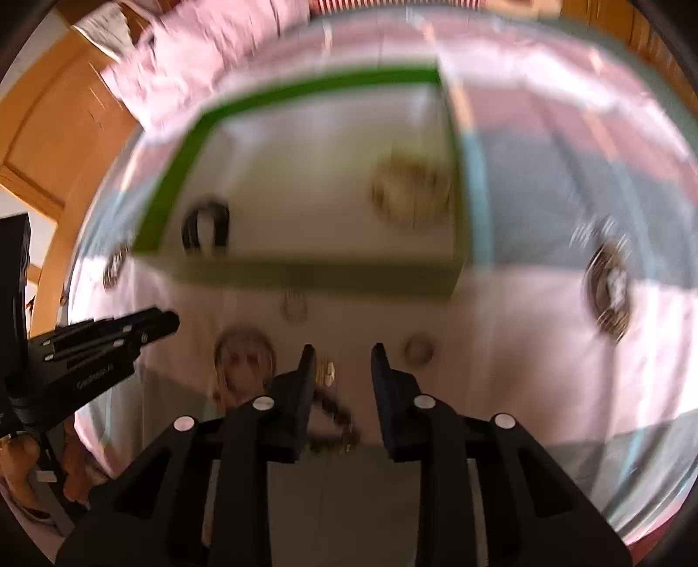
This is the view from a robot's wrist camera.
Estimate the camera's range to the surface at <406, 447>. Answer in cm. 6.3
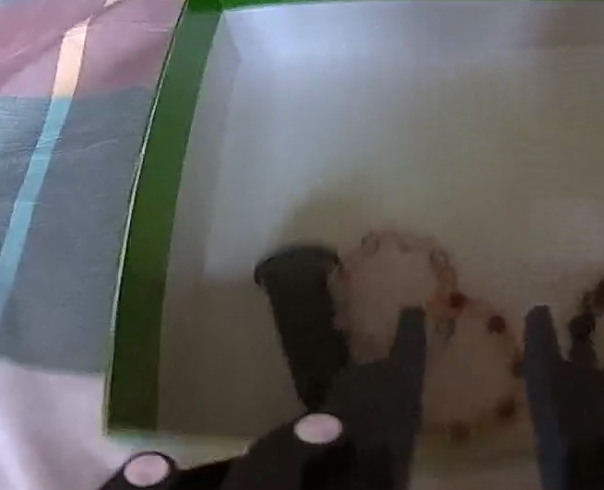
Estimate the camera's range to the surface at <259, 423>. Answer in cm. 21.7
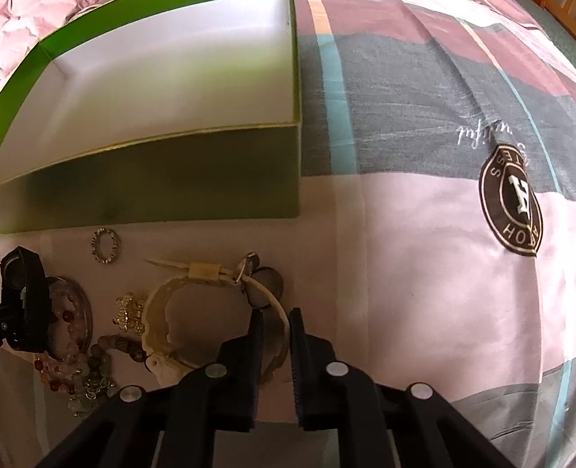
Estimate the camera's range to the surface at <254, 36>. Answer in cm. 19.7
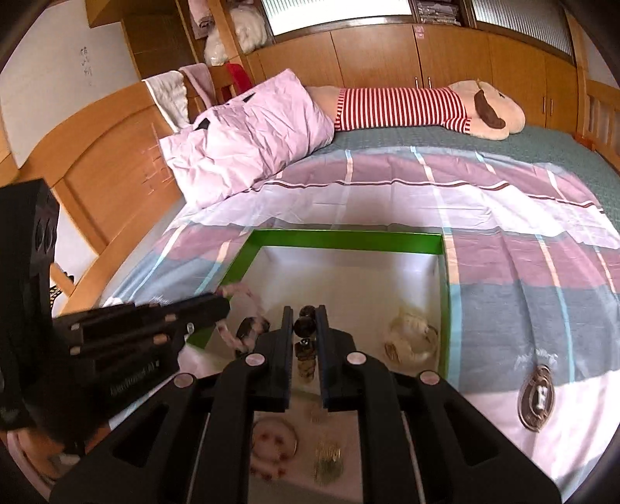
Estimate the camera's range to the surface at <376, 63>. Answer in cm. 79.1
